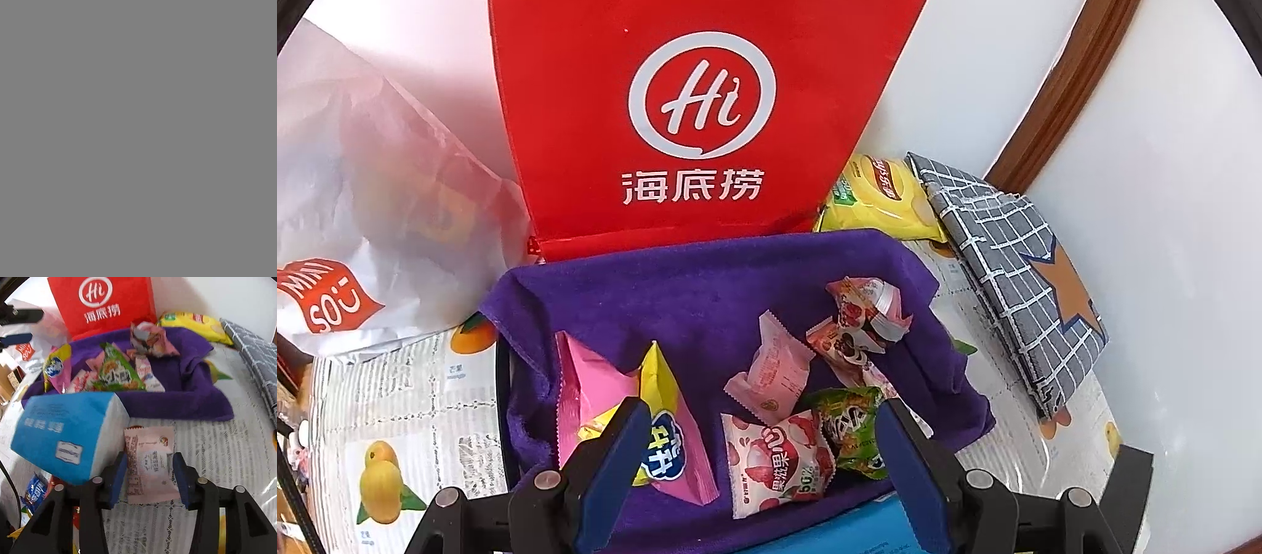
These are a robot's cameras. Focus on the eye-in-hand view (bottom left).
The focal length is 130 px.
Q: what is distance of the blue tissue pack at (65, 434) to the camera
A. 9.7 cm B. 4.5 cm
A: A. 9.7 cm
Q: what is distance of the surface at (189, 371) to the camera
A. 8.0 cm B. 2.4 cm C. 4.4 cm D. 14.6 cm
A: D. 14.6 cm
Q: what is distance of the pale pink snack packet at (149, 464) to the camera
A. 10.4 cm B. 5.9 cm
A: A. 10.4 cm
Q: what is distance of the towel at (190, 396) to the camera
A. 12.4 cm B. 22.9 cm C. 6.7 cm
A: A. 12.4 cm
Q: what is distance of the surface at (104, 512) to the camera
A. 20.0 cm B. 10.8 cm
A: B. 10.8 cm
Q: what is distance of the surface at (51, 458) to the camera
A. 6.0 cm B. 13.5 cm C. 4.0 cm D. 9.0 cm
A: D. 9.0 cm
